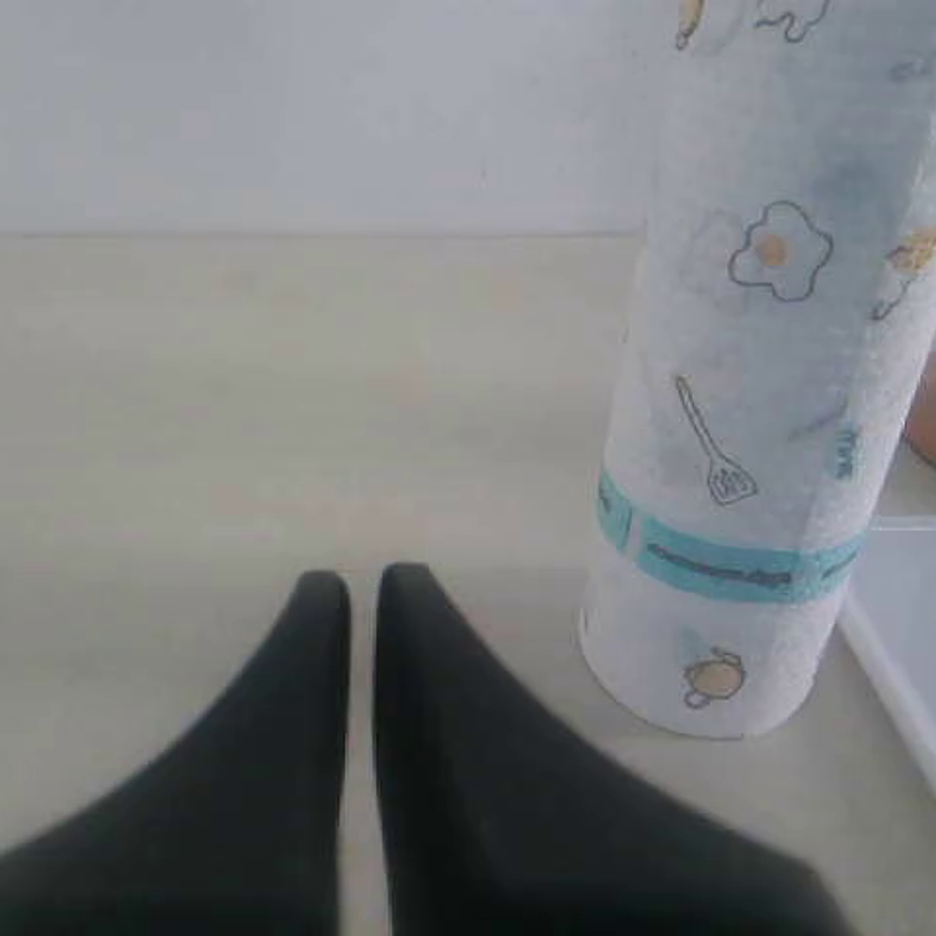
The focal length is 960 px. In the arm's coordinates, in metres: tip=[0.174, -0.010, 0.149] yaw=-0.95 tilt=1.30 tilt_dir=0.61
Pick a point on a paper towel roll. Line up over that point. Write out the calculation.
Paper towel roll: pixel (823, 166)
Spot straight below the gripper: below the image
Offset right in the image: about 0.104 m
Offset up in the image: about 0.136 m
Image right, in the arm's axes = (cos(yaw), sin(yaw)) = (cos(-0.95), sin(-0.95)) = (0.582, -0.813)
Image up, in the arm's axes = (-sin(yaw), cos(yaw)) = (0.813, 0.582)
Move = offset right * image right + offset up * image up = 0.104 * (0.582, -0.813) + 0.136 * (0.813, 0.582) = (0.171, -0.005) m
Goal = tip + move = (0.174, -0.010) + (0.171, -0.005) = (0.345, -0.015) m
Length of the move = sqrt(0.171^2 + (-0.005)^2) = 0.171 m
Already lined up (within 0.02 m)? 0.171 >= 0.02, so no
